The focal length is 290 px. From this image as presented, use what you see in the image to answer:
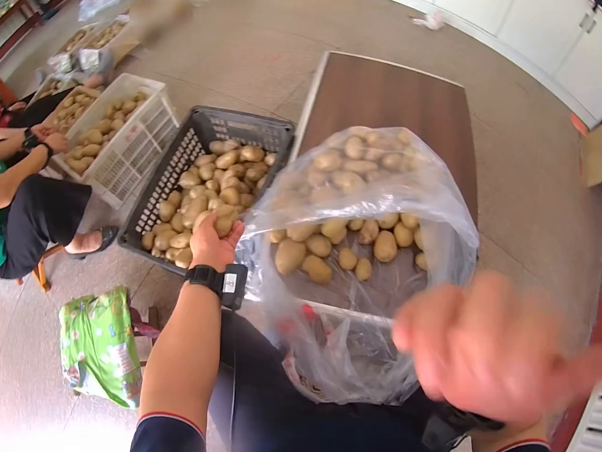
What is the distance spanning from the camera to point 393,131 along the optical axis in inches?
27.30

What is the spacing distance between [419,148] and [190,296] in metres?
0.596

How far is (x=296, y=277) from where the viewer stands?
0.670 meters

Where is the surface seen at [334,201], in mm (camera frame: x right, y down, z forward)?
(72, -51, 621)

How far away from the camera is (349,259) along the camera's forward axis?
2.134 feet

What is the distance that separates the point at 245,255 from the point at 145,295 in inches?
20.56

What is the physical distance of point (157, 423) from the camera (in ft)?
0.807

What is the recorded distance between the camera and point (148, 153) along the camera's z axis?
1044 mm

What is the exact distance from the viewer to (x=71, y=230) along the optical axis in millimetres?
772

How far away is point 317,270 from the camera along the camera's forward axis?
24.57 inches

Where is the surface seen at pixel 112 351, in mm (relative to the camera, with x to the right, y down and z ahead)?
(-510, 329, 620)

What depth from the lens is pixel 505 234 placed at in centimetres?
104.5

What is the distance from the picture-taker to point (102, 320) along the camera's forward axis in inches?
25.43

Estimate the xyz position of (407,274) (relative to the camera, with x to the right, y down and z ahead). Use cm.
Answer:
(25.6, 11.2, 66.3)

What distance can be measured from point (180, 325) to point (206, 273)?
0.096m

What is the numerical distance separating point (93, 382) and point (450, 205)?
1016mm
